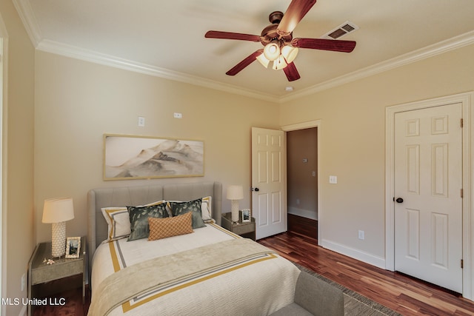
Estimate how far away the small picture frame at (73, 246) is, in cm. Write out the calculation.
Opposite edges: (73, 236), (72, 258)
True span: about 21.5 cm
Span in the image = sqrt((73 - 72)^2 + (258 - 236)^2) = 22 px
Focal length: about 220 px
Distance from the camera = focal length * true span / span in the image = 220 * 21.5 / 22 = 215.0 cm
